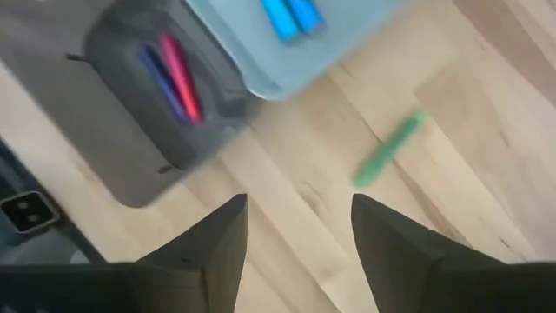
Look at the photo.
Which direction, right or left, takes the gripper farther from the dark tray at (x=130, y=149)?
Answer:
right
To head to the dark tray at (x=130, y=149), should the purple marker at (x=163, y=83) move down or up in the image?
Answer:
down
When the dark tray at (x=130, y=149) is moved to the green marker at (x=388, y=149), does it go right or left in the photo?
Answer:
right
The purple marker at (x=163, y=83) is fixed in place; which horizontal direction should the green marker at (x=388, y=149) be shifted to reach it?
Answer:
left
